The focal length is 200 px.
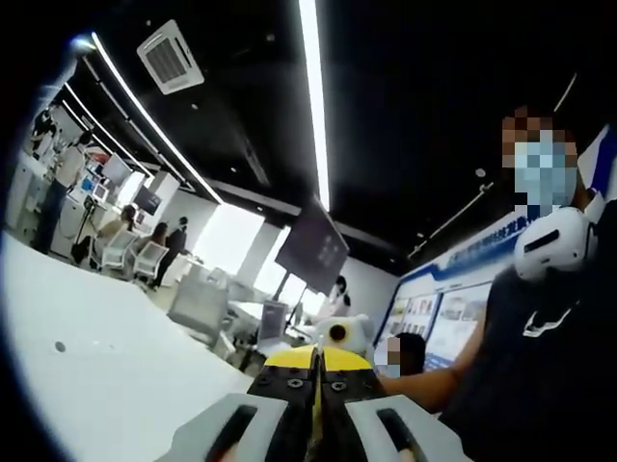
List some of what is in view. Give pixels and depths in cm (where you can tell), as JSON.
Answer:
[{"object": "white table", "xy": [87, 366]}, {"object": "dark screen", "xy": [313, 248], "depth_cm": 100.4}]

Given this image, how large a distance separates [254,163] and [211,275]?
2.528 meters

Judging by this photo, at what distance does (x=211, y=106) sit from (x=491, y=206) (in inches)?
154.57

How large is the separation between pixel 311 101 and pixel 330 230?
1.141 metres

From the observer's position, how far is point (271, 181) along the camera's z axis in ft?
12.541

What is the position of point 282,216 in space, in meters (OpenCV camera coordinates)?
(-0.864, -0.843, 4.822)

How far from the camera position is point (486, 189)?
1612 mm

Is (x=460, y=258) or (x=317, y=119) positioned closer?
(x=317, y=119)

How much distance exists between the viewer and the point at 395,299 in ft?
13.147

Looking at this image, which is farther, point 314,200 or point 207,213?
point 207,213

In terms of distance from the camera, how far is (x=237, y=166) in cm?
361.9

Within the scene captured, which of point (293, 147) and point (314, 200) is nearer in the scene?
point (314, 200)

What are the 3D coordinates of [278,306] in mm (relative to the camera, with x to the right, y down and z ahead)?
(-220, 300, 1060)

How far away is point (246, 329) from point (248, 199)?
11.315ft

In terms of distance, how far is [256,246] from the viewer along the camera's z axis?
5.106m

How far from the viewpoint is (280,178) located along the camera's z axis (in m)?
3.640

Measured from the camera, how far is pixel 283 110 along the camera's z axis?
202.6cm

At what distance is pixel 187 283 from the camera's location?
4.488 ft
